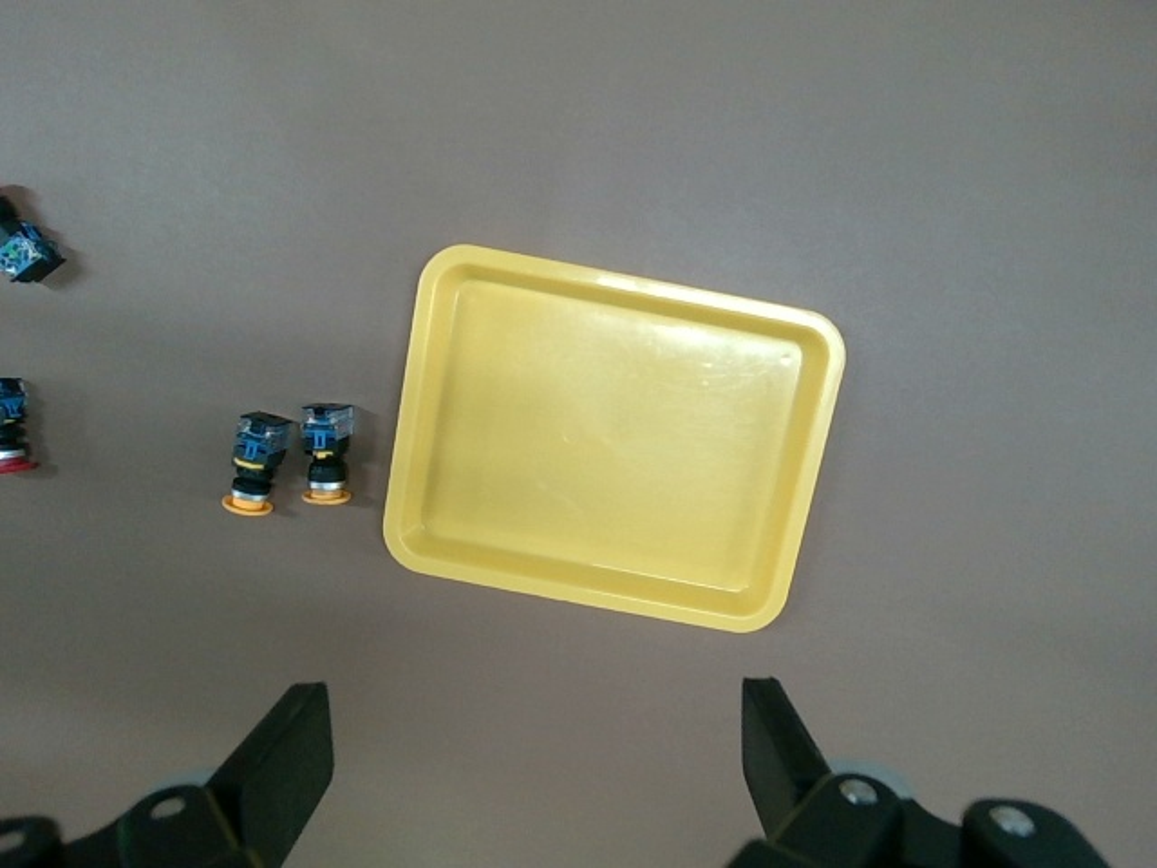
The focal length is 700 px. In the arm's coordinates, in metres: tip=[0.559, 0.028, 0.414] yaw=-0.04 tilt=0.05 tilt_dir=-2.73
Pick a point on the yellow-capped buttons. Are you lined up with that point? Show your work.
Yellow-capped buttons: pixel (328, 452)
Going straight down, the gripper lands at: (589, 438)
Error right in the picture ≈ -0.204 m
Error up in the picture ≈ -0.005 m
Picture right, in the arm's axes = (cos(yaw), sin(yaw)) = (cos(-0.04), sin(-0.04)) = (0.999, -0.040)
Picture up, in the arm's axes = (-sin(yaw), cos(yaw)) = (0.040, 0.999)
Move = error right × picture right + error up × picture up = -0.204 × (0.999, -0.040) + (-0.005) × (0.040, 0.999) = (-0.204, 0.003) m
New position = tip + move = (0.559, 0.028) + (-0.204, 0.003) = (0.355, 0.031) m
Length of the move = √((-0.204)² + 0.003²) = 0.204 m
Lined up (within 0.02 m)? 0.204 ≥ 0.02, so no
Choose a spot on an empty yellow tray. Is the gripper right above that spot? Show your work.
Empty yellow tray: pixel (597, 579)
Going straight down, the gripper lands at: (589, 438)
Error right in the picture ≈ 0.006 m
Error up in the picture ≈ -0.118 m
Picture right, in the arm's axes = (cos(yaw), sin(yaw)) = (cos(-0.04), sin(-0.04)) = (0.999, -0.040)
Picture up, in the arm's axes = (-sin(yaw), cos(yaw)) = (0.040, 0.999)
Move = error right × picture right + error up × picture up = 0.006 × (0.999, -0.040) + (-0.118) × (0.040, 0.999) = (0.001, -0.118) m
New position = tip + move = (0.559, 0.028) + (0.001, -0.118) = (0.560, -0.090) m
Length of the move = √(0.001² + (-0.118)²) = 0.118 m
Lined up (within 0.02 m)? 0.118 ≥ 0.02, so no
